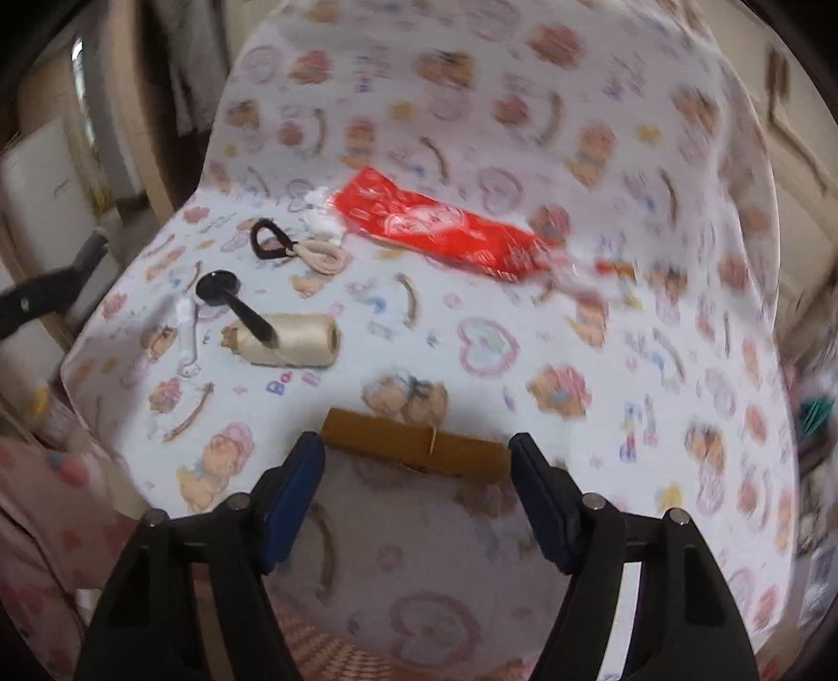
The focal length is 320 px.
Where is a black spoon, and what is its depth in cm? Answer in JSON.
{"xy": [235, 304], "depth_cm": 14.5}
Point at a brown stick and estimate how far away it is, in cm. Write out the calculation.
Pixel: (414, 445)
Endpoints: (412, 468), (421, 425)
Span in the image = √((421 - 412)² + (468 - 425)²) = 44 px
Physical span ≈ 1.6 cm
Distance = focal length · physical span / span in the image = 320 · 1.6 / 44 = 11.6 cm
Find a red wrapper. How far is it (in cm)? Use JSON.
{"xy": [440, 231], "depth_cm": 19.5}
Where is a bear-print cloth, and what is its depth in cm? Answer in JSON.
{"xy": [654, 341], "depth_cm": 16.1}
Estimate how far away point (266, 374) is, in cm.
14.5
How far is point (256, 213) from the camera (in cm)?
24.8
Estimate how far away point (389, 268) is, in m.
0.19
